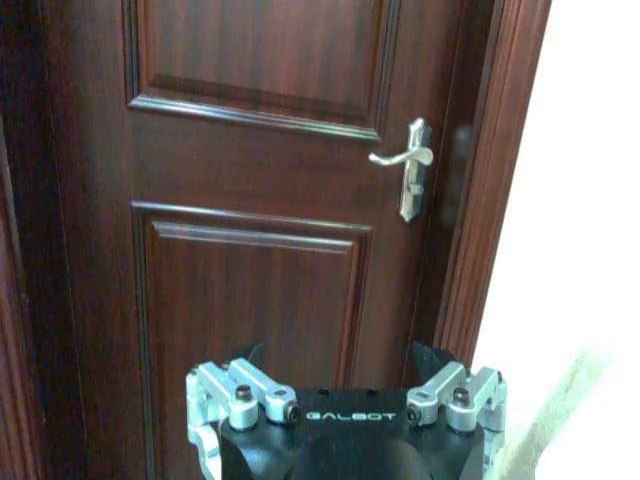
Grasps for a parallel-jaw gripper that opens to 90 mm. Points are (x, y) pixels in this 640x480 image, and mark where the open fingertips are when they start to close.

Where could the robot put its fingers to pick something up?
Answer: [[395, 168], [396, 142]]

